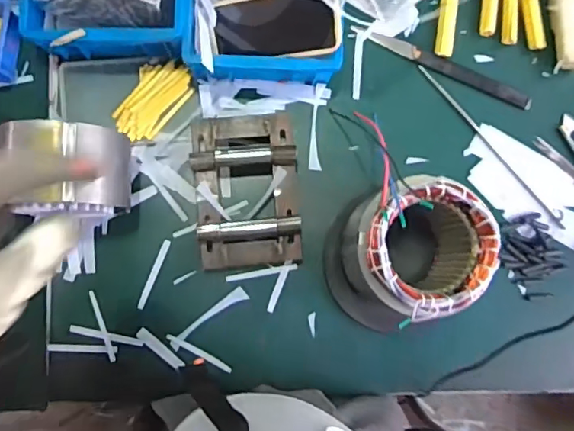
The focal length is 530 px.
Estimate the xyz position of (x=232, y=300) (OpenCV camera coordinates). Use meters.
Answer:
(-0.075, 0.118, 0.722)

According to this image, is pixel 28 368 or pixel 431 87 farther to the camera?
pixel 431 87

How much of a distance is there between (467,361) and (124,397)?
1.578ft

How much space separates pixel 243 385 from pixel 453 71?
530 mm

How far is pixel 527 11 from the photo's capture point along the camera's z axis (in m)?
0.768

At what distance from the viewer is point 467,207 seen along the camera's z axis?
23.20 inches

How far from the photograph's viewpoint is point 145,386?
703 millimetres

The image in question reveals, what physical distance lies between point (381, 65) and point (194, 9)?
26.6cm

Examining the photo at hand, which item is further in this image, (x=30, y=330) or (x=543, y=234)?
(x=543, y=234)

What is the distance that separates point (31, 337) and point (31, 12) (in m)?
0.415

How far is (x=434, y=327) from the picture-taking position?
73.8 cm

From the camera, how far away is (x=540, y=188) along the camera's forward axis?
0.765m

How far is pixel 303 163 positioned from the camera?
2.441 ft

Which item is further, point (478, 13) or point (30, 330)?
point (478, 13)

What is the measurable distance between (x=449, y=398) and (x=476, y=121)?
1072 millimetres

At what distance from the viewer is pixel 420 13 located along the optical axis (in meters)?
0.770

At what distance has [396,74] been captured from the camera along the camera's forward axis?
752mm

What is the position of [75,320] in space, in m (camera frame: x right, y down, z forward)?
(-0.284, 0.141, 0.702)

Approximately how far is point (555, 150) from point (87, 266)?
676mm

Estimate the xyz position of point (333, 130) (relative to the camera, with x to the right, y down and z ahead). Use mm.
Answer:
(66, -121, 751)

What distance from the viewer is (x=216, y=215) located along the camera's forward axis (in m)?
0.700
